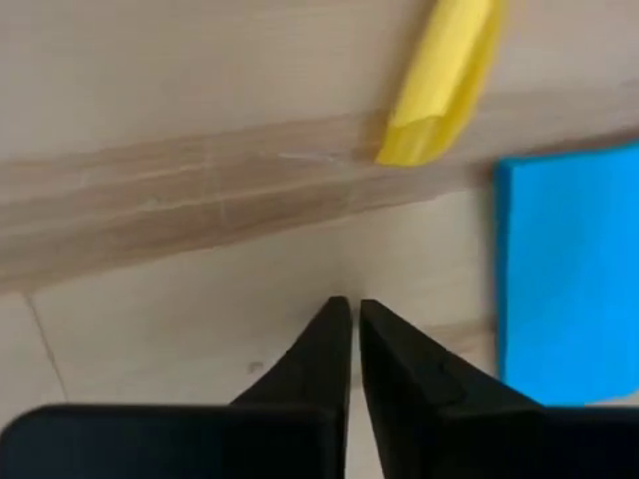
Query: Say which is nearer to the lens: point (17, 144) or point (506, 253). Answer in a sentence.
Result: Depth-wise, of point (17, 144) and point (506, 253), the nearer is point (17, 144).
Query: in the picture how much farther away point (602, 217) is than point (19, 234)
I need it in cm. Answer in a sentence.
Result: The additional distance from the camera to point (602, 217), beyond point (19, 234), is 2.8 cm.
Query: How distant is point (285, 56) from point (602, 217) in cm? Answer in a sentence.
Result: Taking depth into account, point (602, 217) and point (285, 56) are 8.5 cm apart.
